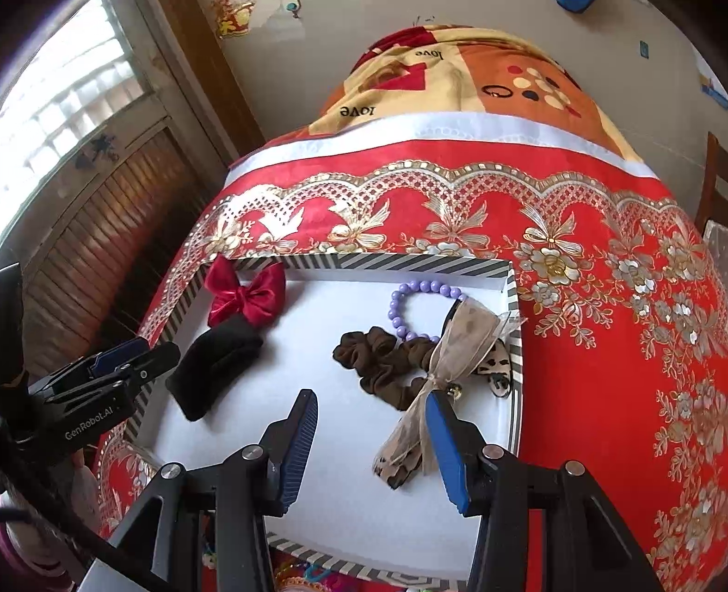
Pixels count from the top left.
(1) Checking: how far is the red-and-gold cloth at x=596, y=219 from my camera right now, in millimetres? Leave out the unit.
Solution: 238
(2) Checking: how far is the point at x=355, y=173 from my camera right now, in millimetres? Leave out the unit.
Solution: 336
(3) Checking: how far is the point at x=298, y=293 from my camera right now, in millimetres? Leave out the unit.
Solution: 276
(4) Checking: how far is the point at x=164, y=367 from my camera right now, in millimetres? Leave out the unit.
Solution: 156
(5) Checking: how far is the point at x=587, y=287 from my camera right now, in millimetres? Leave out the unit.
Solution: 206
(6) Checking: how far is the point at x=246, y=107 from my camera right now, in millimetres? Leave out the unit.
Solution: 608
